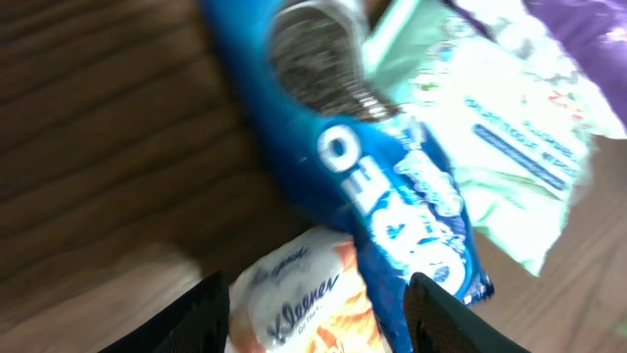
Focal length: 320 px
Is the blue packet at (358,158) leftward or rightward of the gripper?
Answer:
Right, as far as I can tell.
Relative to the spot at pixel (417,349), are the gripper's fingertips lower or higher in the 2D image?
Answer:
In the 2D image, the gripper's fingertips appear higher than the spot at pixel (417,349).
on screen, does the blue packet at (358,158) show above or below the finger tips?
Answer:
In the photo, the blue packet at (358,158) is above the finger tips.
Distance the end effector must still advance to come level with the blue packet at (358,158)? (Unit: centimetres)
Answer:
It's 2.7 cm.
